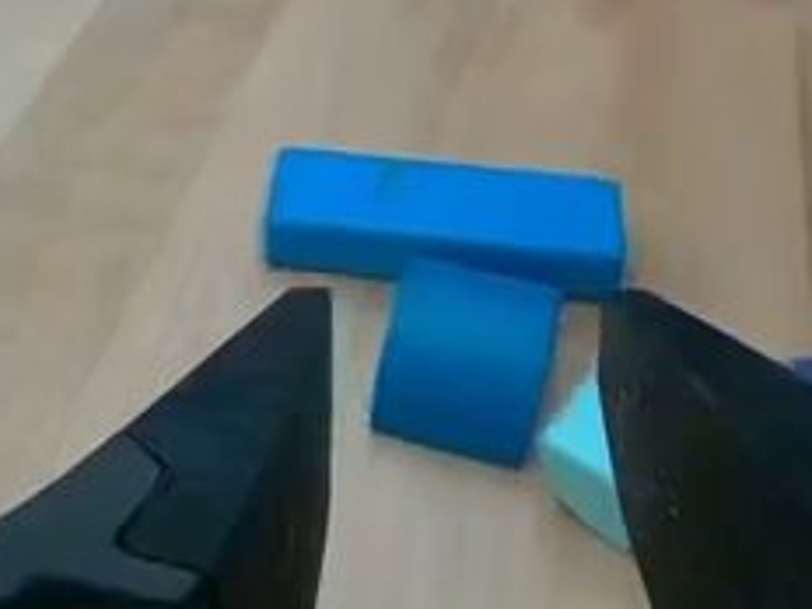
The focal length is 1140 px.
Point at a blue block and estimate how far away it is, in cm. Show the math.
Location: (460, 358)
Opposite edges: (446, 454), (487, 273)
Size in the image = √((487 - 446)² + (454 - 273)²) = 186 px
Real size ≈ 3.4 cm
Distance from the camera = focal length · real size / size in the image = 1140 · 3.4 / 186 = 20.8 cm
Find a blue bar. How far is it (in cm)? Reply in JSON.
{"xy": [449, 211], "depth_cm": 23.7}
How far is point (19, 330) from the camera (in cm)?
22.9
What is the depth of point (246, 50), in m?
0.299
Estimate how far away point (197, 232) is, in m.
0.251
